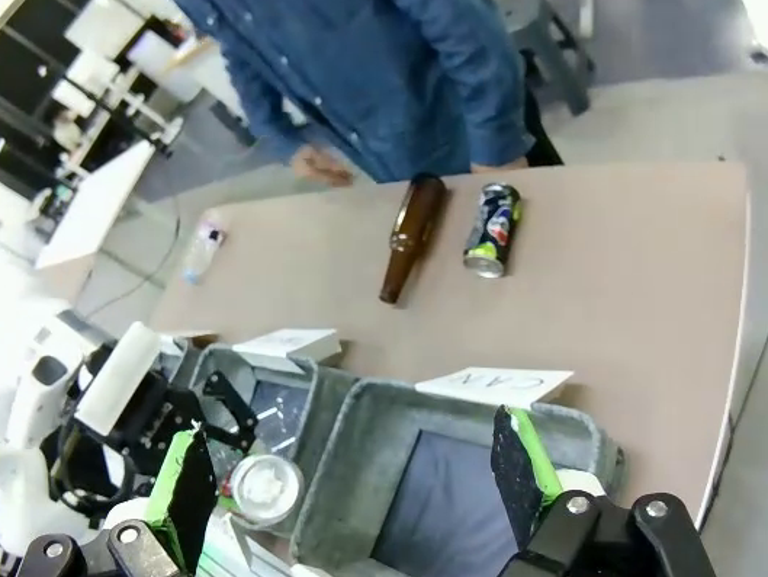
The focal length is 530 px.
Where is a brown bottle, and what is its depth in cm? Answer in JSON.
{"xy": [424, 199], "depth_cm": 72.9}
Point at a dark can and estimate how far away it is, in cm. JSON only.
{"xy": [498, 204], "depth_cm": 62.7}
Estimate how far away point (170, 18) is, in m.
4.911
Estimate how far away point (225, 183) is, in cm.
372.5
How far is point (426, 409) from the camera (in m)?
0.581
